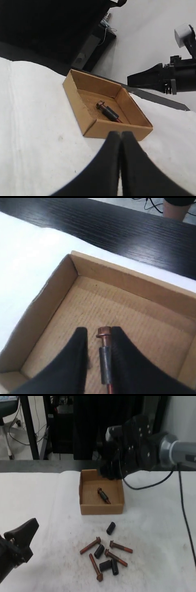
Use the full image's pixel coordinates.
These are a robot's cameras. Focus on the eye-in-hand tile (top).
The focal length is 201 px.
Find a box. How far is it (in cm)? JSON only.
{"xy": [84, 110], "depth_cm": 34.2}
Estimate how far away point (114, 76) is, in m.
1.466
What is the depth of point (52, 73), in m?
0.444
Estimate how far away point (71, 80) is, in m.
0.401
